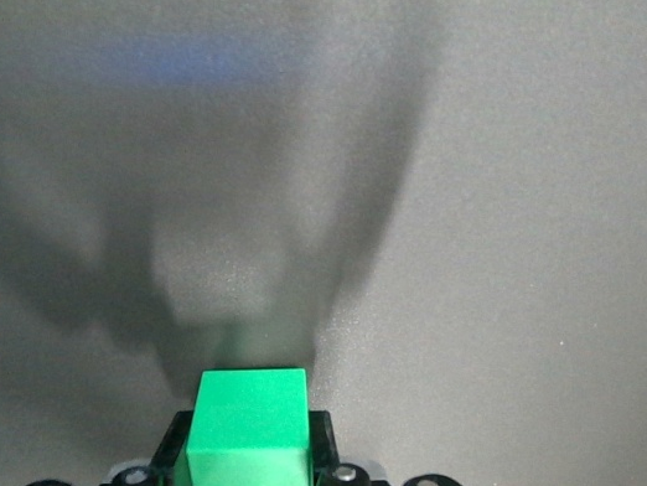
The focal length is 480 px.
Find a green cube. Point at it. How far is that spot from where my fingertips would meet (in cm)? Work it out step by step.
Where the fingertips would meet: pixel (253, 459), depth: about 16.4 cm
Green cube: pixel (248, 446), depth: about 13.4 cm
Forward = object depth - fingertip depth = 13.4 - 16.4 = -3.0 cm
Right of the fingertips: about 0.0 cm
Down from the fingertips: about -1.5 cm
Straight-line distance = sqrt(forward^2 + right^2 + down^2) = sqrt((-3.0)^2 + 0.0^2 + (-1.5)^2) = 3.4 cm
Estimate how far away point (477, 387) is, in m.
0.183
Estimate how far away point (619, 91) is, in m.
0.135
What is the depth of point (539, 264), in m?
0.160
